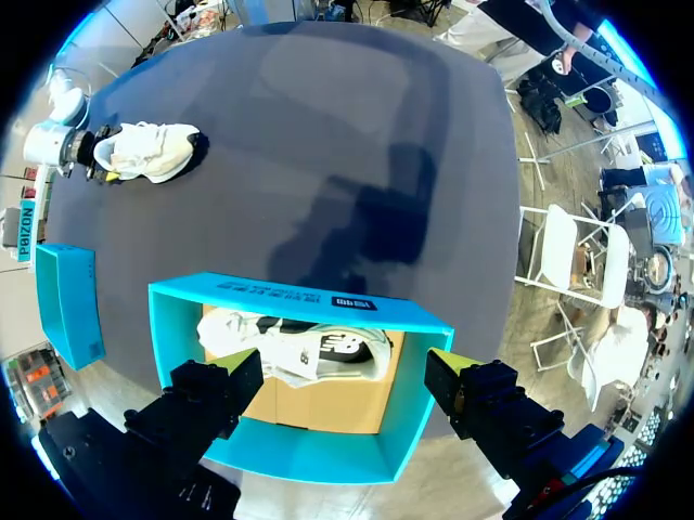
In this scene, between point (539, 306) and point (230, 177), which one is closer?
point (230, 177)

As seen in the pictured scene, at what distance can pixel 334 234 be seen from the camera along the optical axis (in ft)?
1.170

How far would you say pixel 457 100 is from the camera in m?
0.351

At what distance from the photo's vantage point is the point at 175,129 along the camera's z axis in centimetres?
25.9

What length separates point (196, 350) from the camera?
1.057 ft

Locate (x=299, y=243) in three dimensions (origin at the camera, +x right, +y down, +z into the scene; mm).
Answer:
(-71, -35, 354)

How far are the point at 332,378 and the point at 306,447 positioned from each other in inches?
7.75

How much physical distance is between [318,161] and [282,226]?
0.122 meters

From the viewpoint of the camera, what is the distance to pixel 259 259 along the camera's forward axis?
1.155ft

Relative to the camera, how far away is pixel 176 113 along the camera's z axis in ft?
1.038

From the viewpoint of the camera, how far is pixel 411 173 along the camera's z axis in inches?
14.05

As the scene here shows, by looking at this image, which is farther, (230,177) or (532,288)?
(532,288)

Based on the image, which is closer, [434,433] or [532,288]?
[434,433]

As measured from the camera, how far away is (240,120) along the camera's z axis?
0.331 meters

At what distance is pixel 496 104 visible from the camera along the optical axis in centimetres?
35.6

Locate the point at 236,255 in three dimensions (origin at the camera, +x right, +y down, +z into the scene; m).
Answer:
(-0.178, -0.017, 0.349)

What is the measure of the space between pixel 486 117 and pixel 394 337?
0.505m

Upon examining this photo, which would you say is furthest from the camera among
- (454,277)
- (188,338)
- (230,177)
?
(454,277)

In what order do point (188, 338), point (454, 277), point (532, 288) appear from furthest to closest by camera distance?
point (532, 288) > point (454, 277) > point (188, 338)

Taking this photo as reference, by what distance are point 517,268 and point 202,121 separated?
168.7cm

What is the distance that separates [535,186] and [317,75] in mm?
1698

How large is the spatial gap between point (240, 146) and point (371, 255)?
0.982 feet

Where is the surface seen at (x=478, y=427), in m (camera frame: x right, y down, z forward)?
(0.045, 0.055, 0.053)
